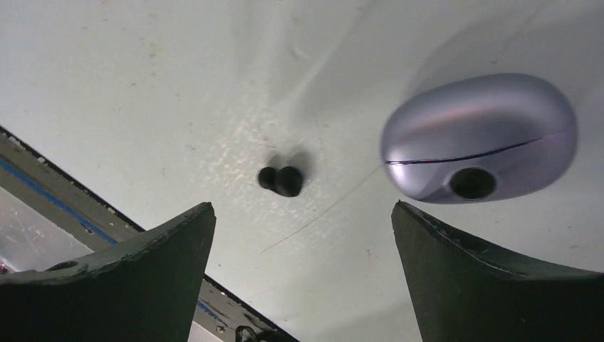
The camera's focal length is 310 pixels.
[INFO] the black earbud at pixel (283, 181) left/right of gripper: left
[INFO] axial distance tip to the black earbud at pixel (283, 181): 2.0 cm
